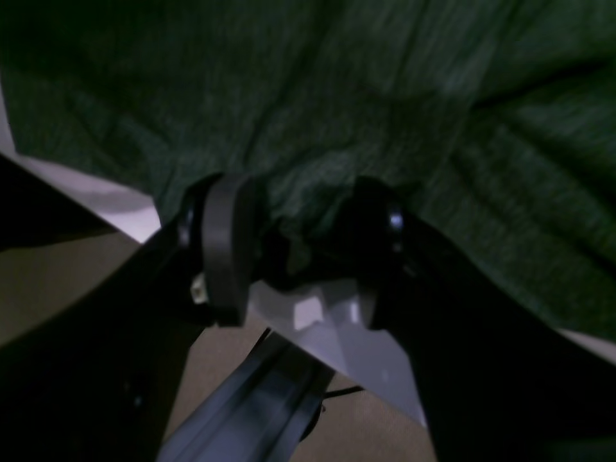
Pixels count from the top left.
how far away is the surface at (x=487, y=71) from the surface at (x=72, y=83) The distance is about 0.184 m.
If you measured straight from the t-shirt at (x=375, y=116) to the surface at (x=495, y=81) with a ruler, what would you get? About 0.036 m, straight-line.
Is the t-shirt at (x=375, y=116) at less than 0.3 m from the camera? Yes
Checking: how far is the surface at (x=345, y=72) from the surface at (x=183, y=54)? Around 0.068 m.
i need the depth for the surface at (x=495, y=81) I'd say 0.106 m.
